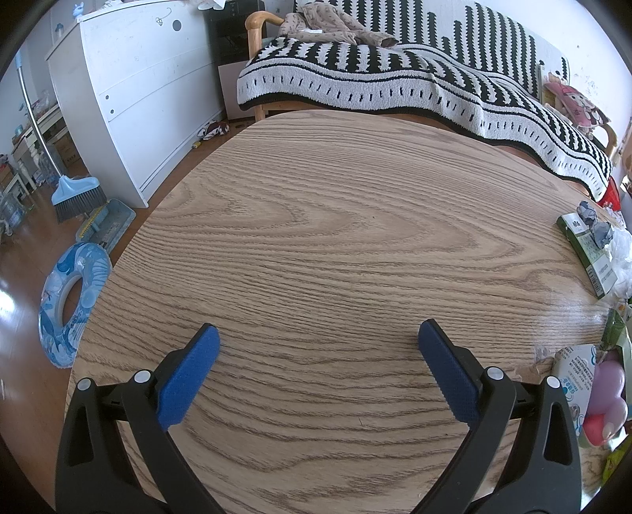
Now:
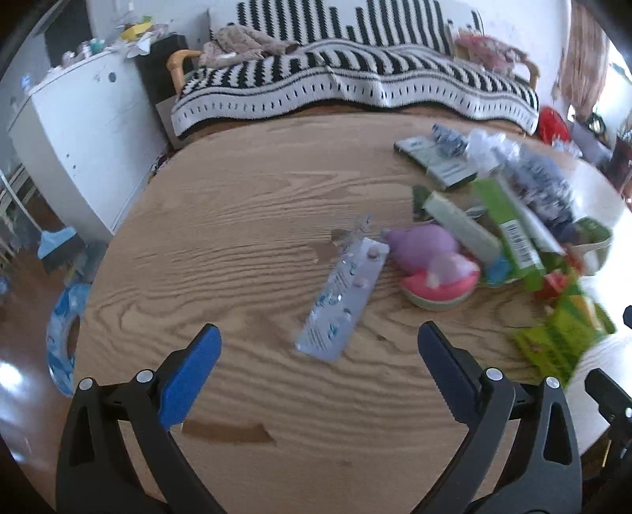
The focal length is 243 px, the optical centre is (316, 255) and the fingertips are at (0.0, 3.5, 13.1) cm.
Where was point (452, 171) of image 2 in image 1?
[603, 272]
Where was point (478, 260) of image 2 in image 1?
out of view
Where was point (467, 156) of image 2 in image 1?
[608, 251]
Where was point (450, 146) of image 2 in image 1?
[599, 235]
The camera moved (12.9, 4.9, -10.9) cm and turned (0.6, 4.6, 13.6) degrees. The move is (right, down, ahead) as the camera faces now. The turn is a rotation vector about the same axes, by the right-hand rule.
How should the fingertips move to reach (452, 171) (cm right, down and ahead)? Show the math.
Same point in image 1: (603, 272)
Lens distortion: too large to triangulate
Depth ≈ 24.2 cm
Right of the camera ≈ 16.1 cm
Down from the camera ≈ -10.0 cm
From the fingertips = (right, down, depth) - fingertips = (16.1, -10.0, 24.2) - (0.0, 3.5, 13.1) = (16.1, -13.5, 11.1) cm
Would the fingertips close on that exact spot? no
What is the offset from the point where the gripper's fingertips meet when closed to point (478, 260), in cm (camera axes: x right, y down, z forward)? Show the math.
Same point in image 1: out of view, so can't triangulate
Depth ≈ 15.0 cm
Right of the camera ≈ 11.9 cm
Down from the camera ≈ 0.4 cm
From the fingertips = (right, down, depth) - fingertips = (11.9, 0.4, 15.0) - (0.0, 3.5, 13.1) = (11.9, -3.1, 1.9) cm
Would the fingertips close on that exact spot? no
